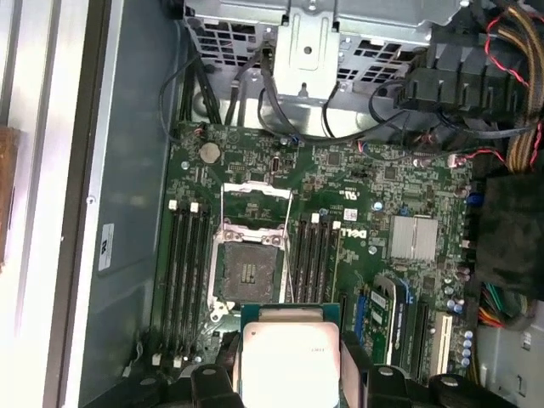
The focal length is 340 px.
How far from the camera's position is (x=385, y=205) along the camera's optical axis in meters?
0.338

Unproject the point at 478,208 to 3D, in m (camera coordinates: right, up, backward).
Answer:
(0.204, -0.001, -0.326)

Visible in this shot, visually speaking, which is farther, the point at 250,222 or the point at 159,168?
the point at 250,222

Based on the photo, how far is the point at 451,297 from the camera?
1.110ft

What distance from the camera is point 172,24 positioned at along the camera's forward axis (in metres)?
0.300

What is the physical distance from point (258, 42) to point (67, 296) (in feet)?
0.785

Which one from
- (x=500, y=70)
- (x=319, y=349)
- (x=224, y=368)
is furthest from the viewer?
(x=500, y=70)

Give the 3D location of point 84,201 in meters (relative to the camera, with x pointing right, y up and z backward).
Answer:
(-0.101, 0.003, -0.183)

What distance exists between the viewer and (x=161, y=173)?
32.4 cm

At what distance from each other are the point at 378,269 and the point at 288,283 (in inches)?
3.61

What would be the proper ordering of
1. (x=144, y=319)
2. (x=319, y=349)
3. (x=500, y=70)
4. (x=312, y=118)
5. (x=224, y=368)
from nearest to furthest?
(x=224, y=368)
(x=319, y=349)
(x=500, y=70)
(x=144, y=319)
(x=312, y=118)

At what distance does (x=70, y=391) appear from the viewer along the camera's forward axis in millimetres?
182

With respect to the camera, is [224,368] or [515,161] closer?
[224,368]

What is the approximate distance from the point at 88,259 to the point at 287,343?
0.118 meters

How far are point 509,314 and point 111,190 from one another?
0.334m

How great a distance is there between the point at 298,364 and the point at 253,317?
1.09 inches

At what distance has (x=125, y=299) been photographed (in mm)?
267

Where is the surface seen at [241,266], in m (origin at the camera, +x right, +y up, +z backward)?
(-0.028, -0.058, -0.331)

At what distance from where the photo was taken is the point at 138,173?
26.4 cm

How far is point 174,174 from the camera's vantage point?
0.333m

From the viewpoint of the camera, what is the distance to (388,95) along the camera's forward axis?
1.168 ft

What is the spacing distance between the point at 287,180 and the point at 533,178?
203 mm

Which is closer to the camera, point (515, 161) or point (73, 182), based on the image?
point (73, 182)
